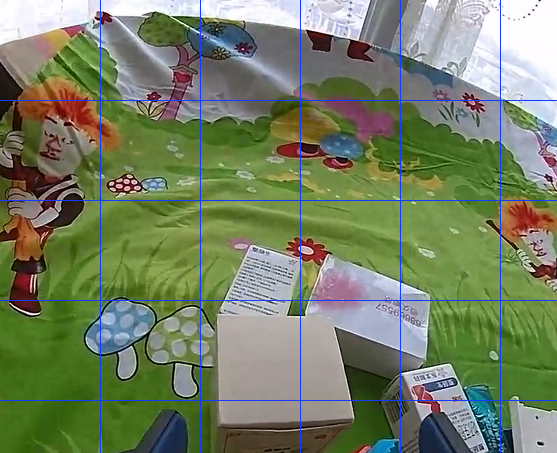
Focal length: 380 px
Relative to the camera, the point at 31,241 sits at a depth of 257 millimeters.
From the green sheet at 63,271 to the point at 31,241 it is 38 millimeters.
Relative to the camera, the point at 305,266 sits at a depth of 316 millimeters.
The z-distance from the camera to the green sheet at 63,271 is 263 millimeters.
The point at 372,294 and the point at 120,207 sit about 236 millimeters from each other.
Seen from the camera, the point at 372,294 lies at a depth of 259 millimeters.
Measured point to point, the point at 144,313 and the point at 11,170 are 192 millimeters apart.
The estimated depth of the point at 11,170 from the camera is 280 millimeters.
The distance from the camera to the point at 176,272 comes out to 288 millimeters.
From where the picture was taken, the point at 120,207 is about 331 millimeters away.
